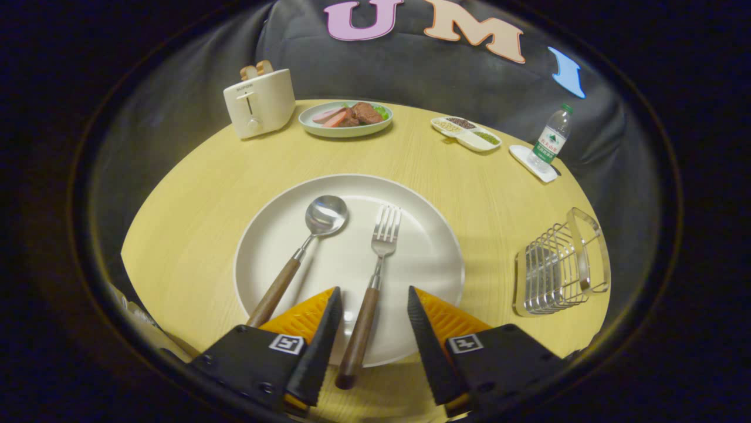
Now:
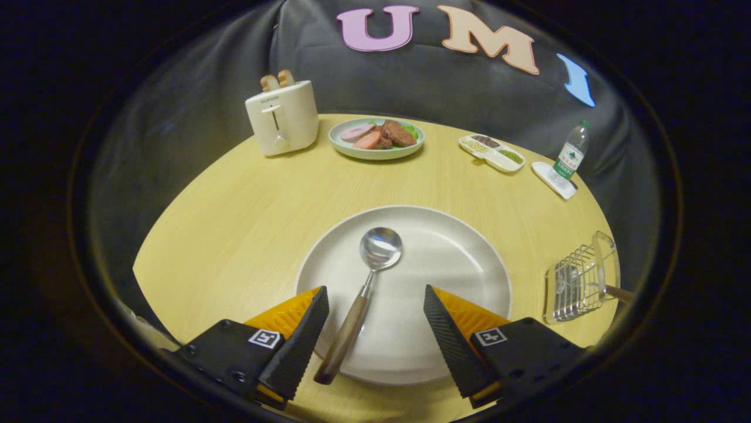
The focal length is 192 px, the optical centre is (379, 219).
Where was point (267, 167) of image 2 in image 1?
[241, 149]
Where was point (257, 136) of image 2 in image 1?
[234, 121]
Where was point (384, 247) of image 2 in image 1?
[328, 213]
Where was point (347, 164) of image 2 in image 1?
[314, 143]
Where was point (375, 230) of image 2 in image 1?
[322, 197]
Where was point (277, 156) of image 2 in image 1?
[251, 138]
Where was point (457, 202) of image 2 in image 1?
[418, 177]
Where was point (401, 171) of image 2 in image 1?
[364, 148]
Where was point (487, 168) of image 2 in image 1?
[458, 147]
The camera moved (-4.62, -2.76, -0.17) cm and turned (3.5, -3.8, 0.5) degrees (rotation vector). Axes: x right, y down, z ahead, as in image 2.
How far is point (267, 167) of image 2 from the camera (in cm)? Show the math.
Same point in image 1: (241, 149)
Lens distortion: too large to triangulate
Estimated depth ≈ 35.5 cm
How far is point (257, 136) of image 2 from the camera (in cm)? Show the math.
Same point in image 1: (234, 121)
Lens distortion: too large to triangulate
Estimated depth ≈ 31.8 cm
